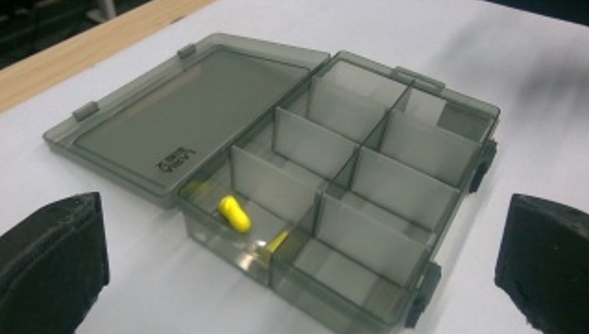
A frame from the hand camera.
(1) In the actual world, point (170, 95) is how far from point (48, 34), in centimetres? Number only.
Solution: 173.1
(2) From the camera's point of view, which is nearer: point (344, 131) or point (48, 34)?
Solution: point (344, 131)
(3) Not the pixel distance, the real one: how far is point (449, 56) from point (344, 131), in centimetres? Number only.
Solution: 18.3
(4) Point (170, 95) — depth, in centimetres? Number only.
Solution: 33.9
(5) What is the direct line distance between point (322, 67) and point (401, 301), in centimetres? Number only.
Solution: 20.5
(6) What distance is point (444, 279) from the camera at, in centimetres? Number only.
Solution: 24.3
(7) Looking at this photo, what's the depth of point (449, 56), in centimetres? Number only.
Solution: 42.8
(8) Need depth of point (322, 67) from the camera. Answer in centimetres. Number only.
Solution: 33.2
